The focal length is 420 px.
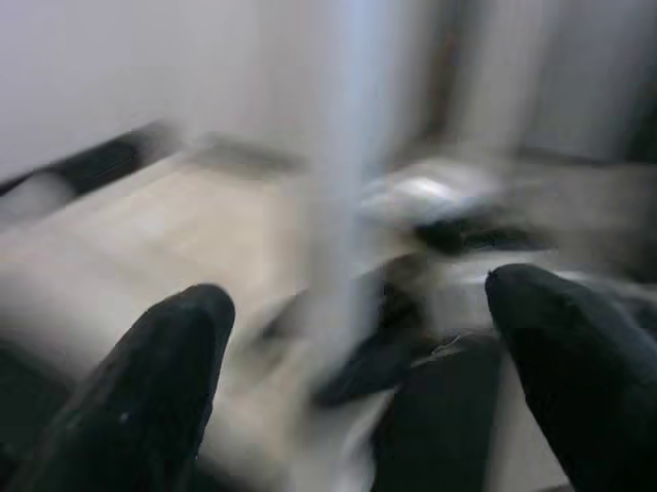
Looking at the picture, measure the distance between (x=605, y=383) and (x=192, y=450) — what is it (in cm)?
7.0

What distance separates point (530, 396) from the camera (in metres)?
0.082

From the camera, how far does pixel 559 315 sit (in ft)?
0.234

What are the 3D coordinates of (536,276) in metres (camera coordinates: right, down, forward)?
(0.041, 0.005, 0.082)

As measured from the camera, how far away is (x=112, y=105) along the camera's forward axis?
787 millimetres

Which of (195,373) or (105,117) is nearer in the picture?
(195,373)

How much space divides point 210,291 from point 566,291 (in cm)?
7.1

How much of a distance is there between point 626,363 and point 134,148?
883 mm

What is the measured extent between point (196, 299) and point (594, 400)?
0.073 meters

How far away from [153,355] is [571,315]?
69 millimetres

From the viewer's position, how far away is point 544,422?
0.254ft

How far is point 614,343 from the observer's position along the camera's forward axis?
62mm

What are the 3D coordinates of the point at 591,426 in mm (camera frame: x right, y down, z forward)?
(41, 28, 65)

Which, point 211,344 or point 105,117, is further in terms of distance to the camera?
point 105,117

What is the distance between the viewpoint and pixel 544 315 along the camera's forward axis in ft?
0.246

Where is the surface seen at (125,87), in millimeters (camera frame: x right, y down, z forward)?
(-390, -315, 794)

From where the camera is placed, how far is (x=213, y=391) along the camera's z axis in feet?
0.290

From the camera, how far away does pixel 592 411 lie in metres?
0.064

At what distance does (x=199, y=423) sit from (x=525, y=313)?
6.6 cm

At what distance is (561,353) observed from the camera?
71mm
